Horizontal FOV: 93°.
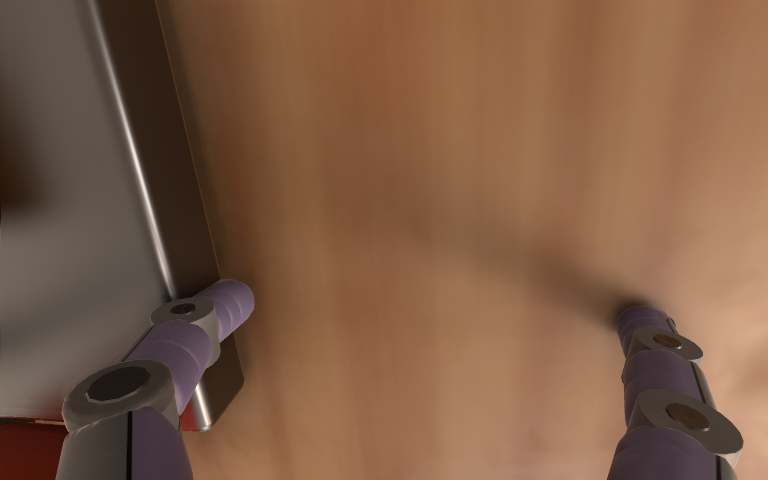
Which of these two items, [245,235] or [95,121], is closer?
[95,121]

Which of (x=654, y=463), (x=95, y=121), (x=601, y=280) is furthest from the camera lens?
(x=601, y=280)

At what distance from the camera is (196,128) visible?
0.438 ft

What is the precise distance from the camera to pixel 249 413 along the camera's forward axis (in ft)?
0.573

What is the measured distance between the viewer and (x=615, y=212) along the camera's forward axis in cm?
12.0

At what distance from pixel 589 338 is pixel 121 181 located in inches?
6.48

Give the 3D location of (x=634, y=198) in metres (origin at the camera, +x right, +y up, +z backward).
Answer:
(0.081, 0.013, -0.118)

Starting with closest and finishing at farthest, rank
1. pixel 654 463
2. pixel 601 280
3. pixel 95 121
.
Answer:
pixel 654 463 < pixel 95 121 < pixel 601 280

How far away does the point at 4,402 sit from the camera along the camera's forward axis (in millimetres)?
146

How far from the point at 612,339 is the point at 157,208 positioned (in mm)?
162

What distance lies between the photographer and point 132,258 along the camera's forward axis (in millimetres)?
113

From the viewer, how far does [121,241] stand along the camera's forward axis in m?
0.112

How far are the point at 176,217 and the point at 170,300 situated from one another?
0.089 ft

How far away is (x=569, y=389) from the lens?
143 millimetres

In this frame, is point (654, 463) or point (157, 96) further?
point (157, 96)

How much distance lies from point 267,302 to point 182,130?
73mm

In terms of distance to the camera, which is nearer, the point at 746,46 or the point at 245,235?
the point at 746,46

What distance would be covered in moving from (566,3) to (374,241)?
94 millimetres

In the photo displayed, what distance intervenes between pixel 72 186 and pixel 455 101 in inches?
4.72

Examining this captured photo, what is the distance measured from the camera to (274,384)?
166mm

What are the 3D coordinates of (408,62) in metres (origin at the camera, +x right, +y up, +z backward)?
(0.008, 0.056, -0.115)

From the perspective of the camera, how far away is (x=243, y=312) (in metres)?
0.127

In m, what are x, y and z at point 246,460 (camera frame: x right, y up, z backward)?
(-0.070, -0.113, -0.185)
